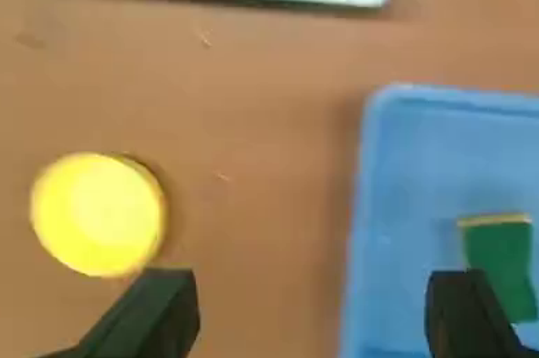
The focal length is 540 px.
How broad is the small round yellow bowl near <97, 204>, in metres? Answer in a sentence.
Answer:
Measured across, the small round yellow bowl near <97, 204> comes to 0.125 metres.
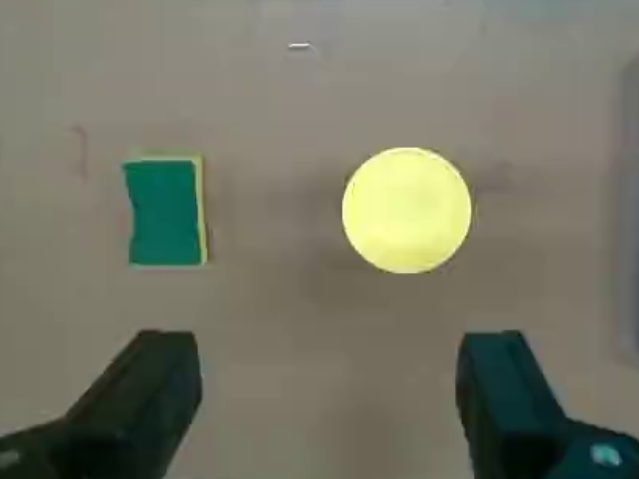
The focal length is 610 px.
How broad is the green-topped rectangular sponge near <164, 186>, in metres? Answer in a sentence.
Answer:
Measured across, the green-topped rectangular sponge near <164, 186> comes to 0.066 metres.
